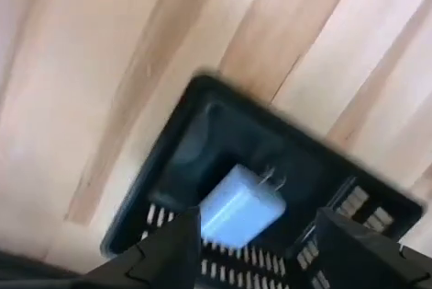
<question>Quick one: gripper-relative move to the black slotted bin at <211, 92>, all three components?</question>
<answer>The arm brings its fingertips to the black slotted bin at <211, 92> by translating the gripper 0.8 in left, 1.6 in up and 2.5 in forward.</answer>
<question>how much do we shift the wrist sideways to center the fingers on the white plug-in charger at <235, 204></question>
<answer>The left/right gap between the gripper fingers and the white plug-in charger at <235, 204> measures 0.3 in left.</answer>
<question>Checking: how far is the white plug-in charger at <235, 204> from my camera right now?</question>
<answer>Seen from the camera, the white plug-in charger at <235, 204> lies at a depth of 7.1 in.</answer>
